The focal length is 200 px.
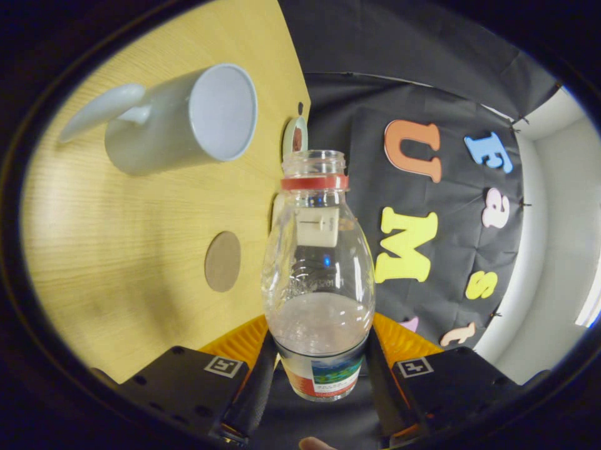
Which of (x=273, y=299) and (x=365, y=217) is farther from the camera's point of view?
(x=365, y=217)

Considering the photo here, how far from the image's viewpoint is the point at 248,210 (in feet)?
1.513

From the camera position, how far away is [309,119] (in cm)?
83.2

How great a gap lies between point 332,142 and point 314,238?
0.851 m

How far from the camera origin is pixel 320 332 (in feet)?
0.289

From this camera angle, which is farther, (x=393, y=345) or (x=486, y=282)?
(x=486, y=282)

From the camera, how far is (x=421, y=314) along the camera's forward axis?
817 millimetres

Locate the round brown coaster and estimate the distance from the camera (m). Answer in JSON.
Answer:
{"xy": [222, 262], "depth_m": 0.372}

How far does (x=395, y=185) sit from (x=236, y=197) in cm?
68.2

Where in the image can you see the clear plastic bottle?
(318, 275)

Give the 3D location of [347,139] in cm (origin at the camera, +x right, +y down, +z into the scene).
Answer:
(19.8, -43.3, 81.4)

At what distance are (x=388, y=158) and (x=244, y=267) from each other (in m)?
0.767

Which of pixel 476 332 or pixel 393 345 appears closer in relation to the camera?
pixel 393 345

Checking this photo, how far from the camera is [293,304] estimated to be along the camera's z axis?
0.301 ft

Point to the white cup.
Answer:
[183,122]

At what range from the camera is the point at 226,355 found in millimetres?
81

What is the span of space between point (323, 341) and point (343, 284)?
0.122ft

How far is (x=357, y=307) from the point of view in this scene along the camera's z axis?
0.091m

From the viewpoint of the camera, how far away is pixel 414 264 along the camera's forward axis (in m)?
0.811

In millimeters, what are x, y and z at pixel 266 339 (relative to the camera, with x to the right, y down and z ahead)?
(-22, 76, 102)
